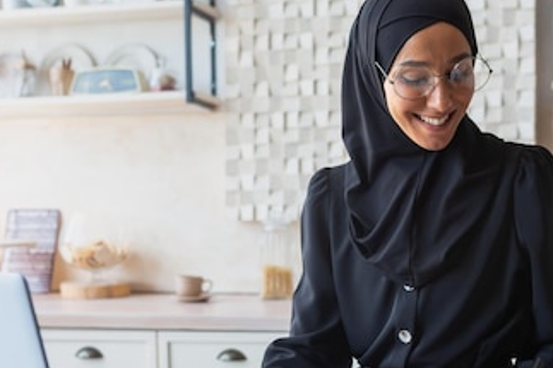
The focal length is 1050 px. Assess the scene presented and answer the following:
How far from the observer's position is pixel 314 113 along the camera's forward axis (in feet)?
11.2

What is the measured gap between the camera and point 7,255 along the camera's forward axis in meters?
3.64

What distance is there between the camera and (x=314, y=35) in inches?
135

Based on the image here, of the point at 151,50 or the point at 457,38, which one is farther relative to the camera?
the point at 151,50

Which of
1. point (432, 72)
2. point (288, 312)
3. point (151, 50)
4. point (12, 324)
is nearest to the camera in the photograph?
point (12, 324)

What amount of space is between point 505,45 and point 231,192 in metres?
1.02

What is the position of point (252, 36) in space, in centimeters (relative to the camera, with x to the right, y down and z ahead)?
(-8, -48, 349)

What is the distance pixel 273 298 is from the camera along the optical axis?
3.33 meters

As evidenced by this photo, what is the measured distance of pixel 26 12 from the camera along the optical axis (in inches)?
139

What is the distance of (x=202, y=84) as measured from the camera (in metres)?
3.59

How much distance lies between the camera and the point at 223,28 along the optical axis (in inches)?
141

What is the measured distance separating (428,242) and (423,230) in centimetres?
2

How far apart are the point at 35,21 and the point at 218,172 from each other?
0.81m

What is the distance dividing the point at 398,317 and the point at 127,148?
2220mm

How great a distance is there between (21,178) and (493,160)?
2.51m

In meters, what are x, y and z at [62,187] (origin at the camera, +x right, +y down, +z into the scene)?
(-0.74, 0.01, 3.75)

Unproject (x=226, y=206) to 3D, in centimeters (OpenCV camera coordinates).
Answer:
(-16, 7, 351)

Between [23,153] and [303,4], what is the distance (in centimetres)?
115

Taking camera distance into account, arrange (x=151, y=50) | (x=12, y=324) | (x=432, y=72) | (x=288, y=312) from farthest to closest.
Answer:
(x=151, y=50), (x=288, y=312), (x=432, y=72), (x=12, y=324)

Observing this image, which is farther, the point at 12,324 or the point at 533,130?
the point at 533,130

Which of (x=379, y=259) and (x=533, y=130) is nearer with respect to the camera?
(x=379, y=259)

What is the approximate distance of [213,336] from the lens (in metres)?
2.96

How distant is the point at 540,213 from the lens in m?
1.56
